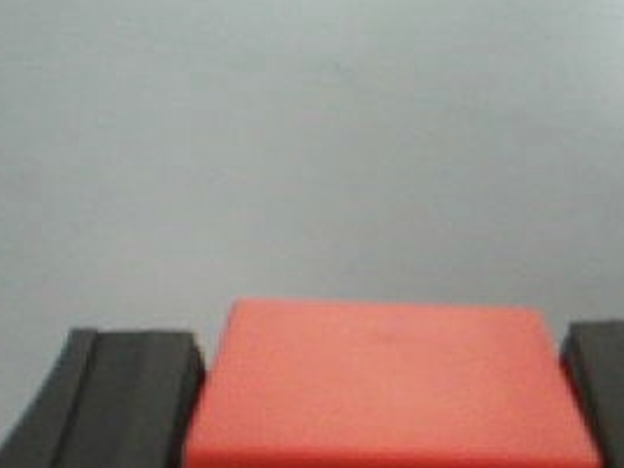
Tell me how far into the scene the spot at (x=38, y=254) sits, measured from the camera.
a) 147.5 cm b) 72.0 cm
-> a)
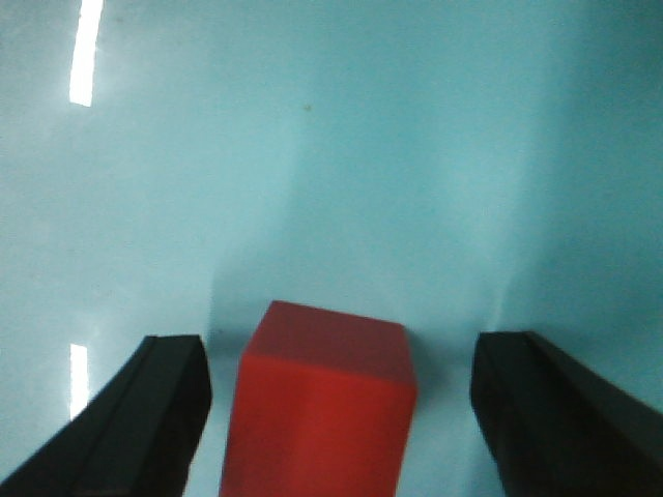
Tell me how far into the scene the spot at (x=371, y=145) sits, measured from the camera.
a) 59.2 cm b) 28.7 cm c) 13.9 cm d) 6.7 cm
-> c)
